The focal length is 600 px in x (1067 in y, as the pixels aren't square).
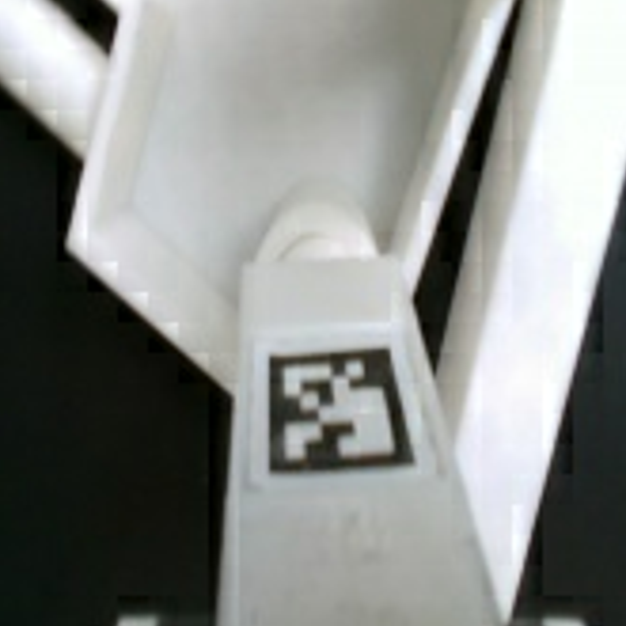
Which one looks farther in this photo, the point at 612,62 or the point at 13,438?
the point at 13,438

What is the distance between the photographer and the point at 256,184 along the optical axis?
0.514ft

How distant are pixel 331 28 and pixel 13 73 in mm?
79

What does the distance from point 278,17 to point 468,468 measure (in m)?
0.077

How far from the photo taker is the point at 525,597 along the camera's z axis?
169mm

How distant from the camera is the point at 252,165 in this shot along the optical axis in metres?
0.156

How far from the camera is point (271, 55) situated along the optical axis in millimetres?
152

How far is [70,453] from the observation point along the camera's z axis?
17.0cm

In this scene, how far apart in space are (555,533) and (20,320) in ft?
0.496

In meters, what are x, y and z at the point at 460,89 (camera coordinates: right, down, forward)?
(0.035, -0.029, 0.142)

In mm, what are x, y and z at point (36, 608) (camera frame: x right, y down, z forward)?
(-82, 50, 177)

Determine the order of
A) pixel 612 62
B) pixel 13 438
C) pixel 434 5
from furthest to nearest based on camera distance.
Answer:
1. pixel 13 438
2. pixel 434 5
3. pixel 612 62

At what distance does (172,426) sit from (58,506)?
3.7cm

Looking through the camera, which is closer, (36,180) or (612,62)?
(612,62)

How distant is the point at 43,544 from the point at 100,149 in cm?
7.3

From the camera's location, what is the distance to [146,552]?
17.2 centimetres

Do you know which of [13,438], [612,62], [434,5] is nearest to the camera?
[612,62]

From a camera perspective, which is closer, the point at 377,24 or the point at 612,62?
the point at 612,62

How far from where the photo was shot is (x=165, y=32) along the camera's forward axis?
152mm

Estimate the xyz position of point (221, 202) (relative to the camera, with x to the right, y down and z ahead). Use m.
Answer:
(-0.024, -0.016, 0.158)

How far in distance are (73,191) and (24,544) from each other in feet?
0.201

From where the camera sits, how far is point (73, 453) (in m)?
0.170

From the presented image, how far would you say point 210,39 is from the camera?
153 mm
